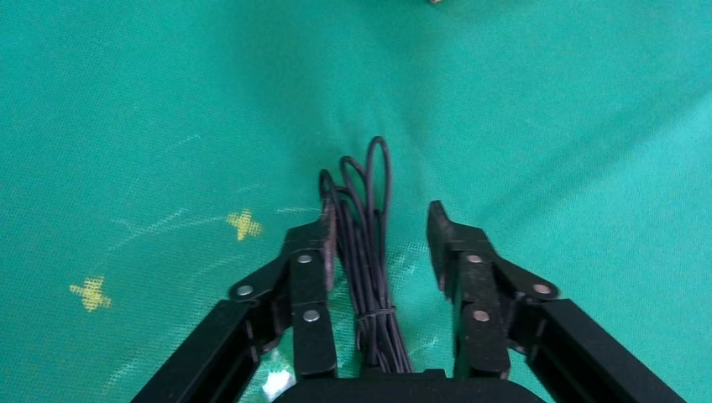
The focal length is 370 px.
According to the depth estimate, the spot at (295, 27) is 18.6 centimetres from the camera.
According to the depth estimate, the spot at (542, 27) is 21.3 centimetres from the camera.
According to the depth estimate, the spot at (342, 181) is 17.6 centimetres from the camera.
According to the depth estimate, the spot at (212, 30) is 17.8 centimetres from the camera.
